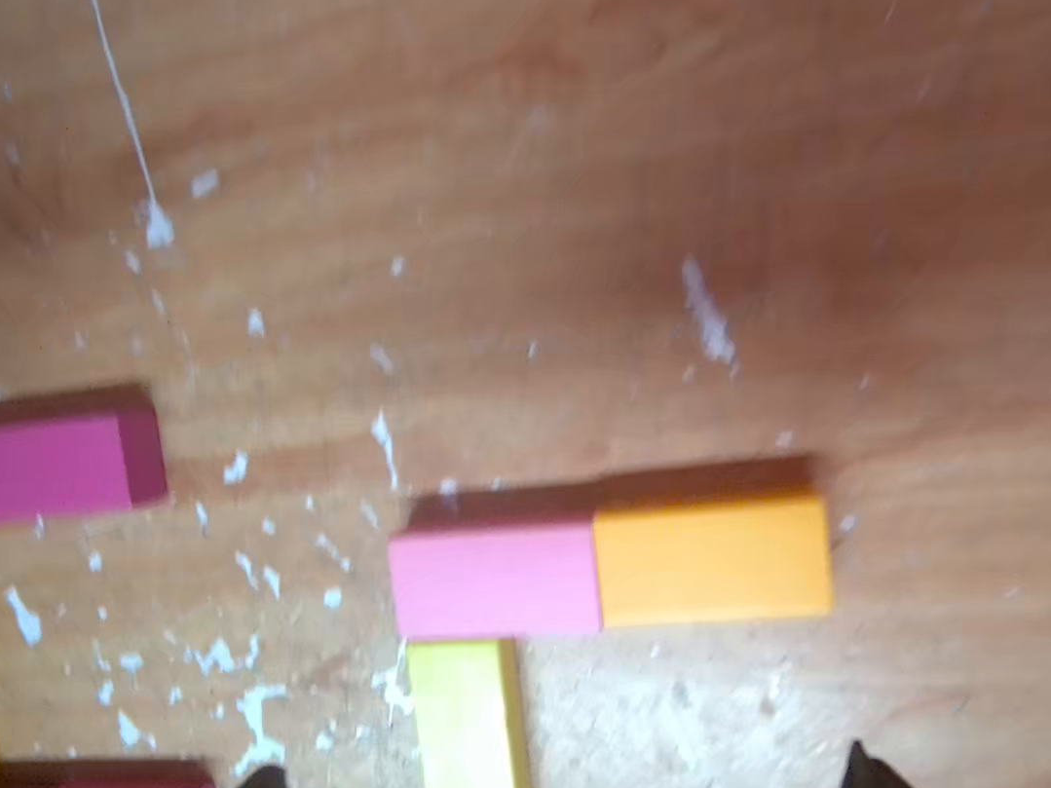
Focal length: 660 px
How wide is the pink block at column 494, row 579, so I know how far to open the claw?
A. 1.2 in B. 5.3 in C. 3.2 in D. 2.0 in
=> A
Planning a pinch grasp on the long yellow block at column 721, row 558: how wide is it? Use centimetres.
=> 3.0 cm
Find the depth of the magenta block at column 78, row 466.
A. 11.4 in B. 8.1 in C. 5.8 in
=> B
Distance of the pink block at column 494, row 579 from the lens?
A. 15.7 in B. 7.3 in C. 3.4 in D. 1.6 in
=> B
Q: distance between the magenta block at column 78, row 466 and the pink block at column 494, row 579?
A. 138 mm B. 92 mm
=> A
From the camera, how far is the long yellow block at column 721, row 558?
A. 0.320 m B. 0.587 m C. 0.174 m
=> C
